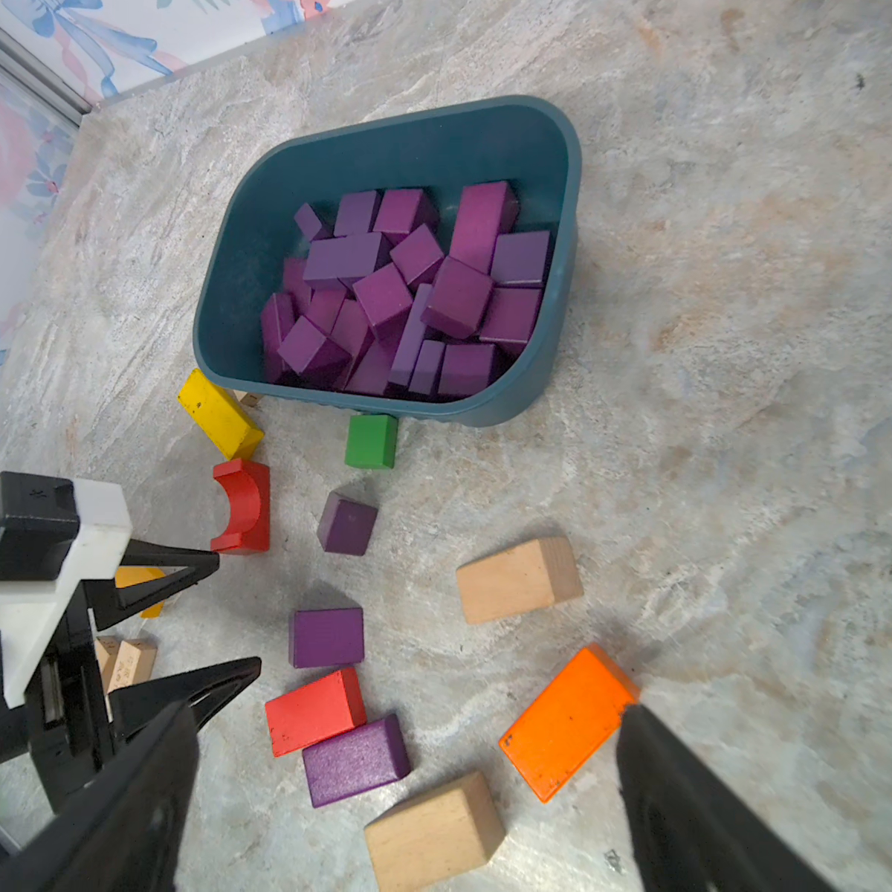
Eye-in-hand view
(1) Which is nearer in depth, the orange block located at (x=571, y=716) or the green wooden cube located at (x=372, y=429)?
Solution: the orange block
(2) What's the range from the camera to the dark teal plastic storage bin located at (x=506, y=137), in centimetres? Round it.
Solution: roughly 27 cm
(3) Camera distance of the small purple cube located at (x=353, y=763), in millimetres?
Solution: roughly 285 mm
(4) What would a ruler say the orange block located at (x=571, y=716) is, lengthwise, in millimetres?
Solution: roughly 65 mm
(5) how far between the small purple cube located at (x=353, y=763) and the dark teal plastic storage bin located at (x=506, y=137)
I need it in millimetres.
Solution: roughly 335 mm
